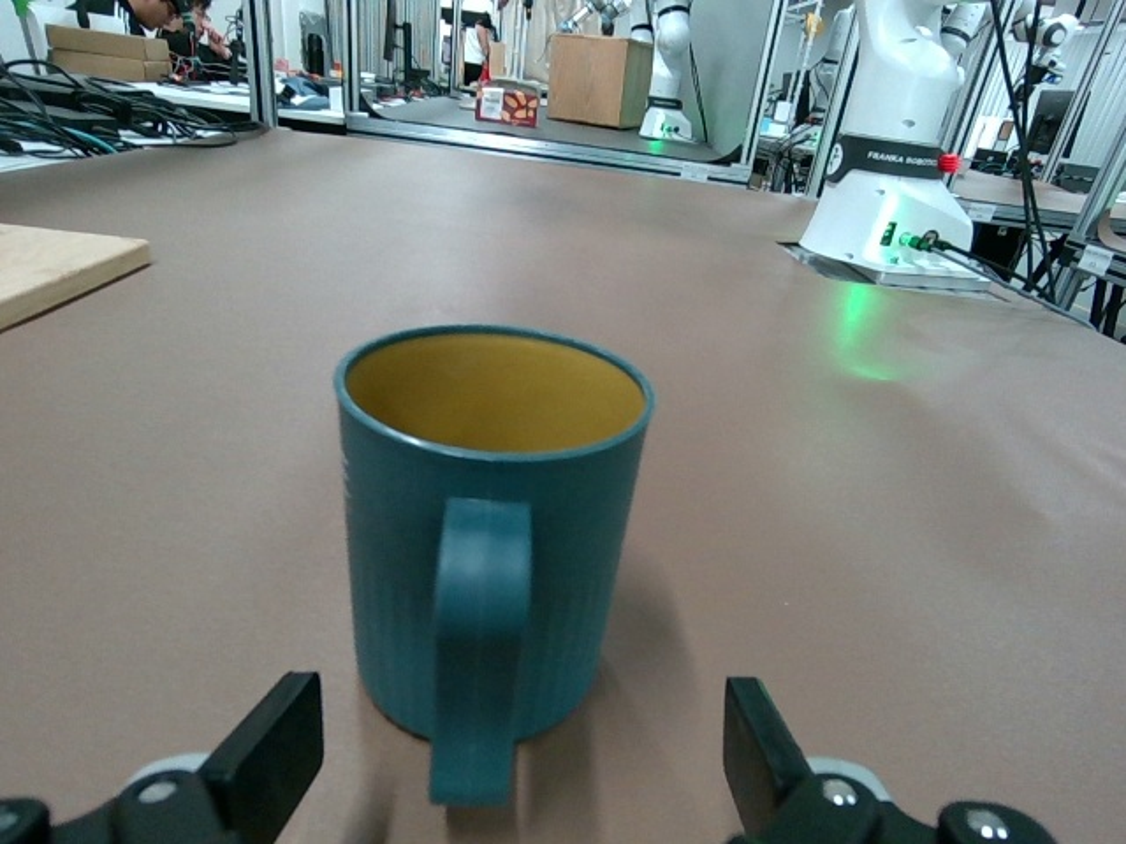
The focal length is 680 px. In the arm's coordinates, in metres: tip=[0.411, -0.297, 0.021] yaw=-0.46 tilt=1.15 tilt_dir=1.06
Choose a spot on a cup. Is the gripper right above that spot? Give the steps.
Cup: pixel (502, 651)
Where the gripper would land: (525, 687)
Offset right in the picture ≈ -0.006 m
Offset up in the picture ≈ -0.022 m, after correcting for the viewing angle (in raw pixels, the point is above the landing spot)
Picture right, in the arm's axes = (cos(yaw), sin(yaw)) = (cos(-0.46), sin(-0.46)) = (0.896, -0.444)
Picture up, in the arm's axes = (-sin(yaw), cos(yaw)) = (0.444, 0.896)
Move = offset right * picture right + offset up * picture up = -0.006 * (0.896, -0.444) + (-0.022) * (0.444, 0.896) = (-0.015, -0.017) m
Goal = tip + move = (0.411, -0.297) + (-0.015, -0.017) = (0.396, -0.314) m
Distance to move = sqrt((-0.015)^2 + (-0.017)^2) = 0.023 m
Lined up (within 0.02 m)? 0.023 >= 0.02, so no
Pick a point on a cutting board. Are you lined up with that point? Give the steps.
Cutting board: pixel (48, 268)
Where the gripper would land: (525, 687)
Offset right in the picture ≈ -0.319 m
Offset up in the picture ≈ 0.312 m
Picture right, in the arm's axes = (cos(yaw), sin(yaw)) = (cos(-0.46), sin(-0.46)) = (0.896, -0.444)
Picture up, in the arm's axes = (-sin(yaw), cos(yaw)) = (0.444, 0.896)
Move = offset right * picture right + offset up * picture up = -0.319 * (0.896, -0.444) + 0.312 * (0.444, 0.896) = (-0.147, 0.421) m
Goal = tip + move = (0.411, -0.297) + (-0.147, 0.421) = (0.264, 0.124) m
Distance to move = sqrt((-0.147)^2 + 0.421^2) = 0.446 m
Lined up (within 0.02 m)? 0.446 >= 0.02, so no
